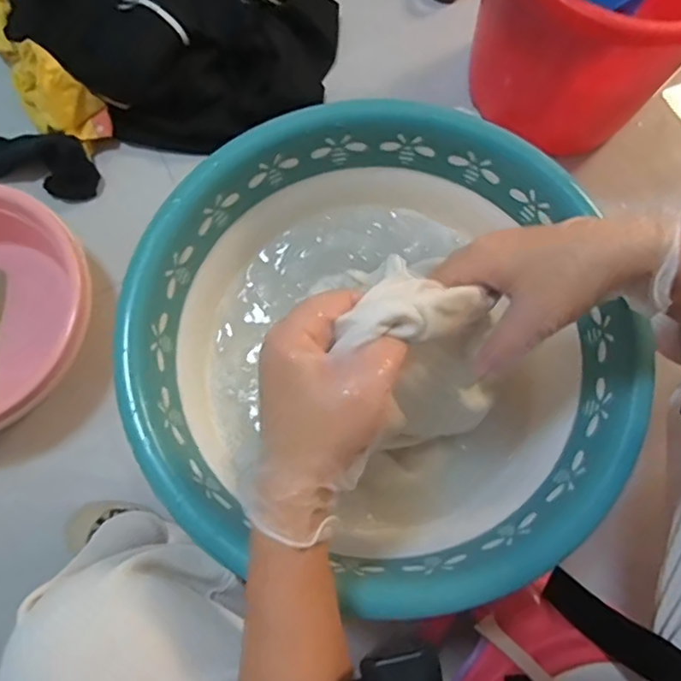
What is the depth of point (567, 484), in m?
0.406
